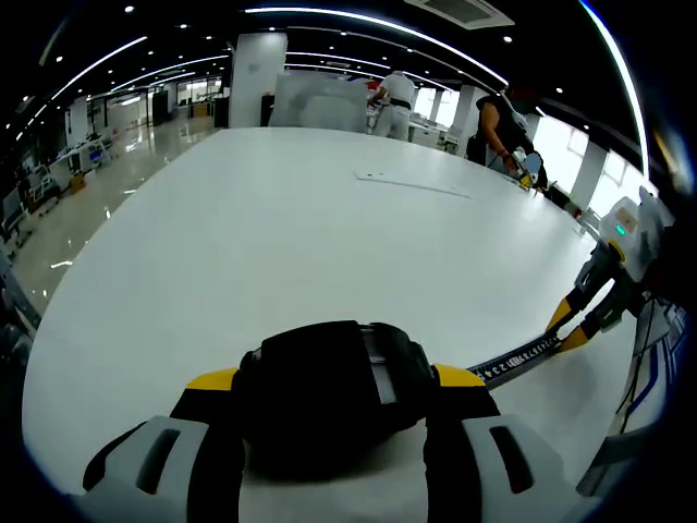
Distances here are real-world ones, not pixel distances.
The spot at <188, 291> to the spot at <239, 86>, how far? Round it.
Approximately 516 cm.
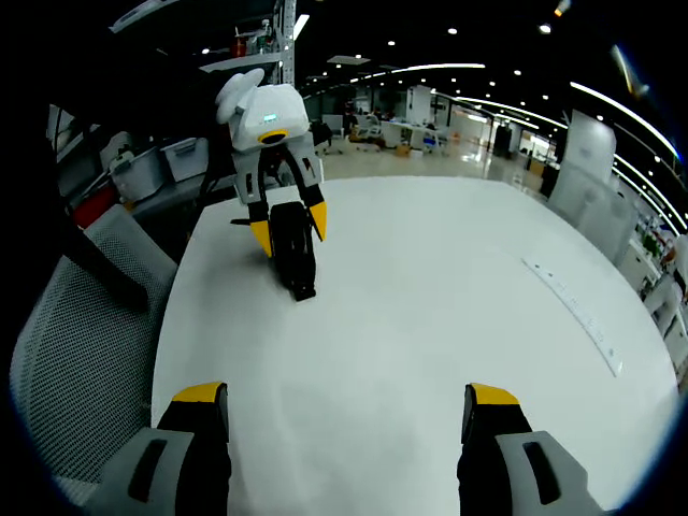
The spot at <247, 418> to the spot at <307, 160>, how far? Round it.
Approximately 27 cm.
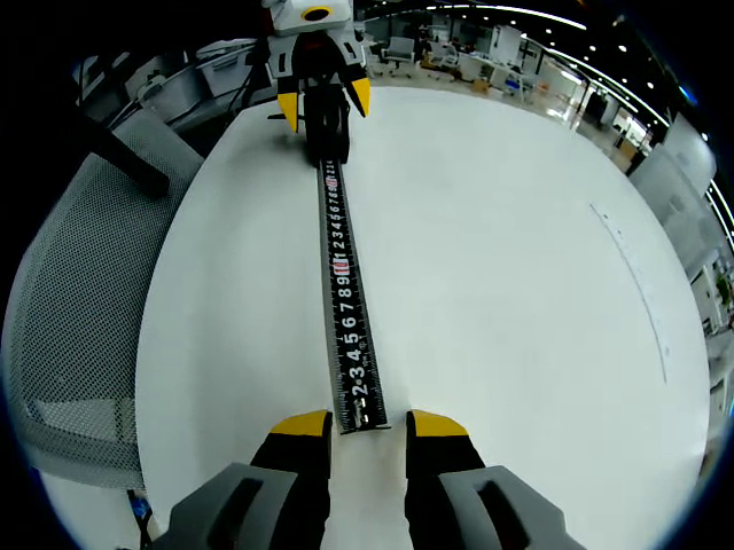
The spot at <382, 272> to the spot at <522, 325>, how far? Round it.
Approximately 11 cm.
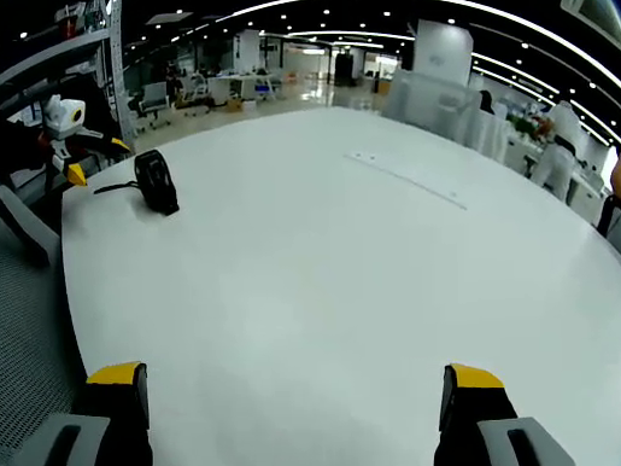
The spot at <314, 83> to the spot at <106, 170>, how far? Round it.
Approximately 570 cm.
